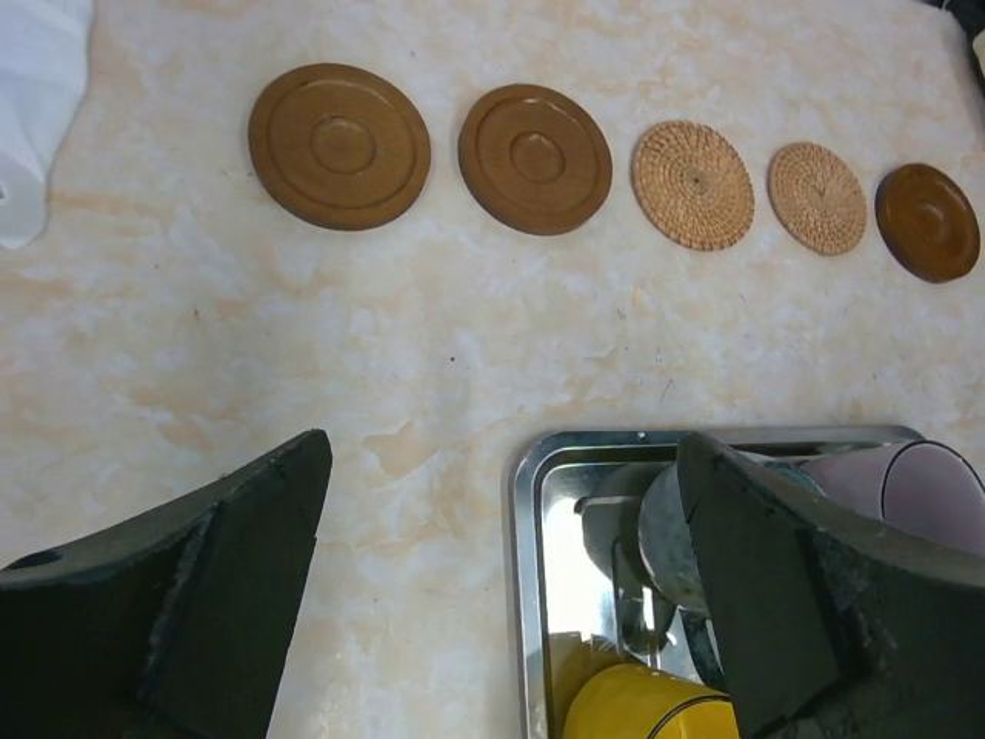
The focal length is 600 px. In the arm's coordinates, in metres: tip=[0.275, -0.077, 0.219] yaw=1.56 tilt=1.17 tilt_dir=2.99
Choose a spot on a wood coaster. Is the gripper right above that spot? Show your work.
Wood coaster: at (340, 147)
Going straight down, the gripper lands at: (399, 501)
Error right in the image ~ -0.047 m
Error up in the image ~ 0.213 m
Image right, in the arm's axes = (cos(yaw), sin(yaw)) = (cos(1.56), sin(1.56)) = (0.011, 1.000)
Image up, in the arm's axes = (-sin(yaw), cos(yaw)) = (-1.000, 0.011)
Move = error right * image right + error up * image up = -0.047 * (0.011, 1.000) + 0.213 * (-1.000, 0.011) = (-0.214, -0.045) m
Target = tip + move = (0.275, -0.077) + (-0.214, -0.045) = (0.061, -0.122) m
Distance to move = sqrt((-0.214)**2 + (-0.045)**2) = 0.219 m
Lined up (within 0.02 m)? 0.219 >= 0.02, so no
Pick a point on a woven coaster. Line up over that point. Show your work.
Woven coaster: at (693, 185)
Going straight down, the gripper lands at: (399, 501)
Error right in the image ~ 0.208 m
Error up in the image ~ 0.235 m
Image right, in the arm's axes = (cos(yaw), sin(yaw)) = (cos(1.56), sin(1.56)) = (0.011, 1.000)
Image up, in the arm's axes = (-sin(yaw), cos(yaw)) = (-1.000, 0.011)
Move = error right * image right + error up * image up = 0.208 * (0.011, 1.000) + 0.235 * (-1.000, 0.011) = (-0.233, 0.211) m
Target = tip + move = (0.275, -0.077) + (-0.233, 0.211) = (0.042, 0.134) m
Distance to move = sqrt((-0.233)**2 + 0.211**2) = 0.314 m
Lined up already (within 0.02 m)? 0.314 >= 0.02, so no
